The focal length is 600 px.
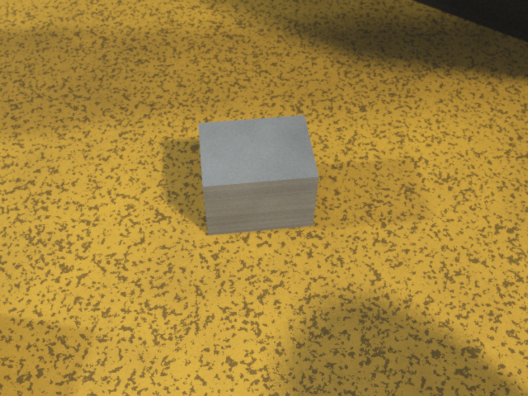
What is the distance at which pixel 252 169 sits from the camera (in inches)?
9.23

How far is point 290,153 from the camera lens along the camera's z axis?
0.240m

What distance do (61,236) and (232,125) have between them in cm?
8.6

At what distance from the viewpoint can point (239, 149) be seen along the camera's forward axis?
24.1 cm

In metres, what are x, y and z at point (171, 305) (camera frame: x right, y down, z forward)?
(-0.036, 0.042, 0.233)

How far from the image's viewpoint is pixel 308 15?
0.354 m

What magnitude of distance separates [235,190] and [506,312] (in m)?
0.115

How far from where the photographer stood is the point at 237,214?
0.802ft

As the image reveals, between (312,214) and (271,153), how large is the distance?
0.032 m

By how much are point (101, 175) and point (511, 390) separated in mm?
190

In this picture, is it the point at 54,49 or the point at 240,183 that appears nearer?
the point at 240,183

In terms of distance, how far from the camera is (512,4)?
0.311 metres

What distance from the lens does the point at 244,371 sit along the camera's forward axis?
0.216 m

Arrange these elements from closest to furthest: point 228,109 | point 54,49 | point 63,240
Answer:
point 63,240
point 228,109
point 54,49

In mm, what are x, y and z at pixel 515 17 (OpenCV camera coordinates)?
(135, -97, 323)

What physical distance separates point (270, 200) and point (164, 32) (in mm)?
152

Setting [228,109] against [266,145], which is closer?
[266,145]

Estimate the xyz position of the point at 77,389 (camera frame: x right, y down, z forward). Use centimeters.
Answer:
(-6.6, 6.8, 21.2)

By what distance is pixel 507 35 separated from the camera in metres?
0.342

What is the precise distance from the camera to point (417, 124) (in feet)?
0.973

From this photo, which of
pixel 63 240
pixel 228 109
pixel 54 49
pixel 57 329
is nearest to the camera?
pixel 57 329
